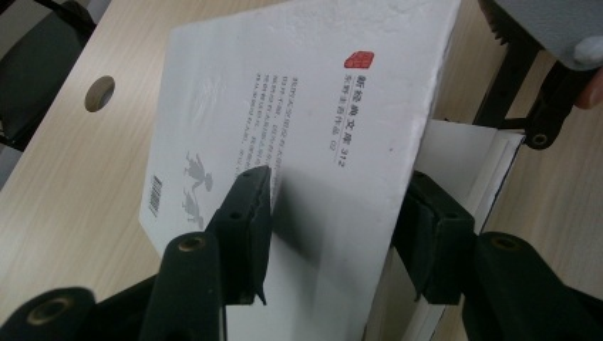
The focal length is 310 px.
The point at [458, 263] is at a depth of 7.3cm.
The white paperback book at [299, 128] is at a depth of 11.0cm.
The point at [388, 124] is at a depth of 8.2cm.
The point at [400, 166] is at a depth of 7.9cm.
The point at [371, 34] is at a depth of 8.8cm.
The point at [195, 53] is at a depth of 19.6cm.
